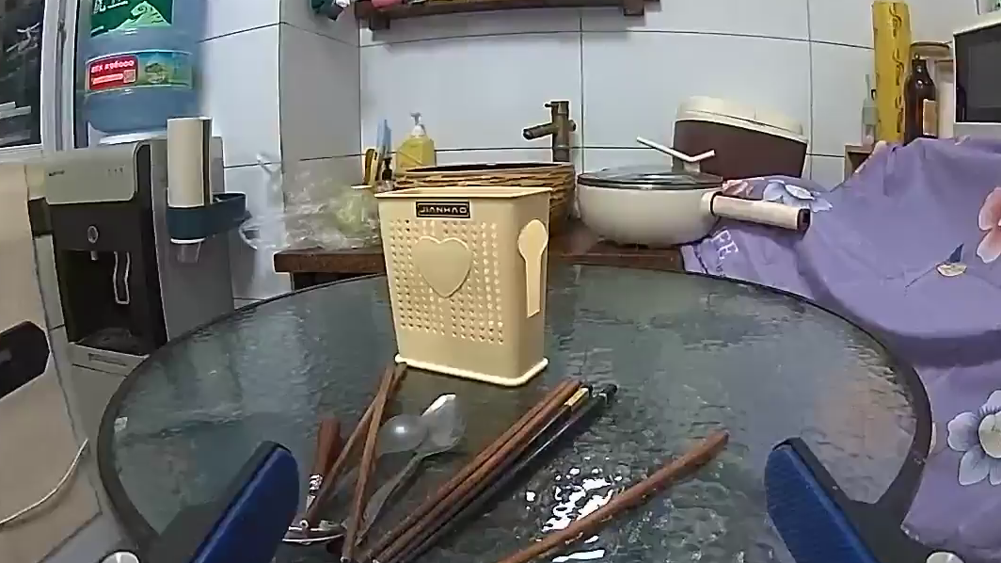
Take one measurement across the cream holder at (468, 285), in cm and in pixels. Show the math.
Real size ≈ 14.3 cm
Opposite edges: (386, 279), (547, 282)
Size in the image = √((547 − 386)² + (282 − 279)²) = 161 px
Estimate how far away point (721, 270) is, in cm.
97.1
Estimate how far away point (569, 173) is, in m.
1.164
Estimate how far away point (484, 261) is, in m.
0.453
